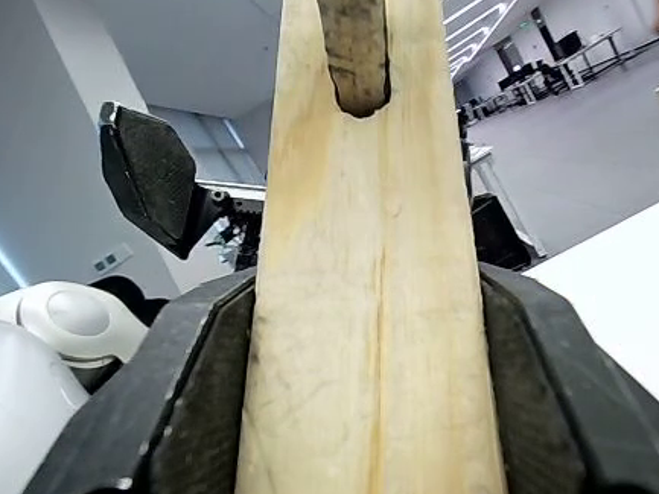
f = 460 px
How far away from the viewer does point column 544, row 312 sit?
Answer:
The depth is 6.5 centimeters.
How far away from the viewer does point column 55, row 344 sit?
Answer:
The depth is 27.1 centimeters.
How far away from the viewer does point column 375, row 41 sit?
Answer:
The depth is 8.5 centimeters.
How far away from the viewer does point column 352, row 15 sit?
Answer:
The depth is 8.0 centimeters.
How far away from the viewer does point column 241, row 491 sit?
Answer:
The depth is 7.0 centimeters.
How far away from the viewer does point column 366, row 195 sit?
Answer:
The depth is 8.7 centimeters.
